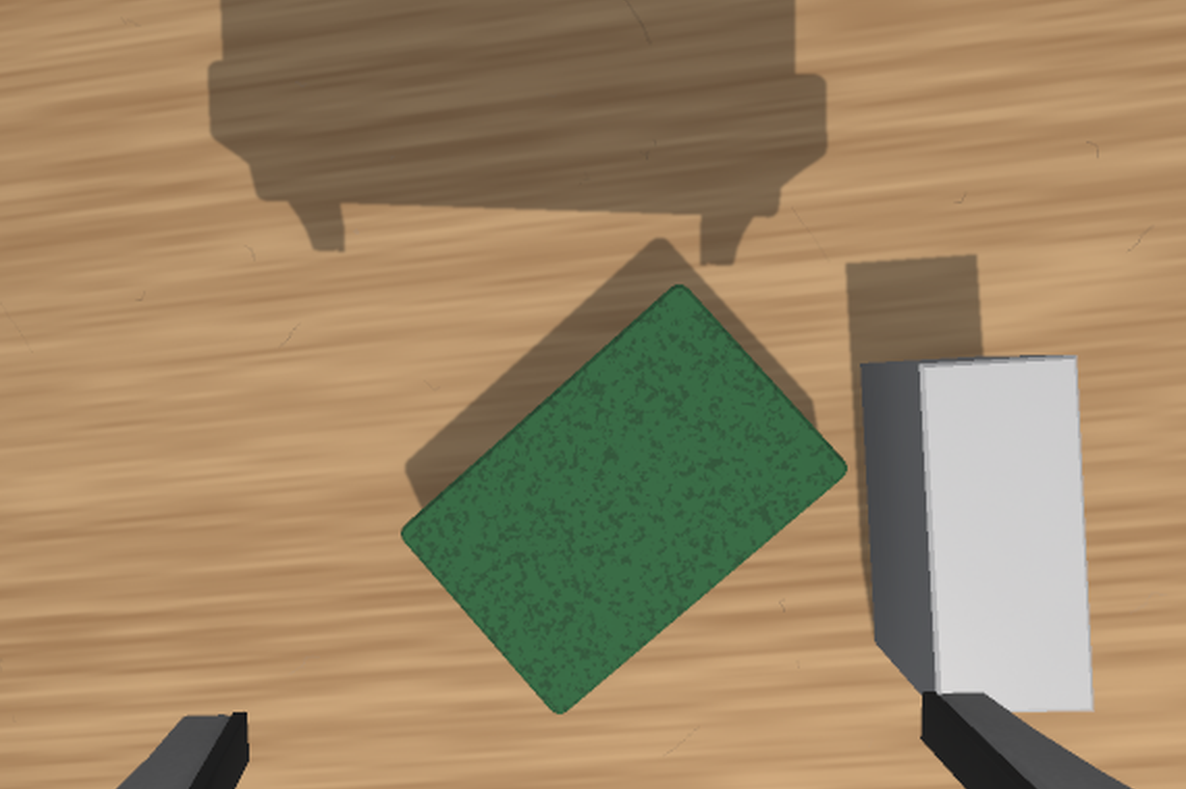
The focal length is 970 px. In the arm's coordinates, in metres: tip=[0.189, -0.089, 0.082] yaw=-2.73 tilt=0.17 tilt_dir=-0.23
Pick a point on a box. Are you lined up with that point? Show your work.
Box: at (979, 526)
Spot straight below the gripper: (606, 542)
Error right in the picture ≈ 0.077 m
Error up in the picture ≈ 0.008 m
Picture right, in the arm's axes = (cos(yaw), sin(yaw)) = (cos(-2.73), sin(-2.73)) = (-0.916, -0.400)
Picture up, in the arm's axes = (-sin(yaw), cos(yaw)) = (0.400, -0.916)
Move = error right * picture right + error up * picture up = 0.077 * (-0.916, -0.400) + 0.008 * (0.400, -0.916) = (-0.067, -0.038) m
New position = tip + move = (0.189, -0.089) + (-0.067, -0.038) = (0.122, -0.127) m
Length of the move = sqrt((-0.067)^2 + (-0.038)^2) = 0.077 m
Lined up (within 0.02 m)? 0.077 >= 0.02, so no
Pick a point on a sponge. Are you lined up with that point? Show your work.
Sponge: at (622, 499)
Spot straight below the gripper: (606, 542)
Error right in the picture ≈ 0.003 m
Error up in the picture ≈ 0.010 m
Picture right, in the arm's axes = (cos(yaw), sin(yaw)) = (cos(-2.73), sin(-2.73)) = (-0.916, -0.400)
Picture up, in the arm's axes = (-sin(yaw), cos(yaw)) = (0.400, -0.916)
Move = error right * picture right + error up * picture up = 0.003 * (-0.916, -0.400) + 0.010 * (0.400, -0.916) = (0.001, -0.010) m
New position = tip + move = (0.189, -0.089) + (0.001, -0.010) = (0.190, -0.099) m
Length of the move = sqrt(0.001^2 + (-0.010)^2) = 0.010 m
Lined up (within 0.02 m)? 0.010 < 0.02, so yes
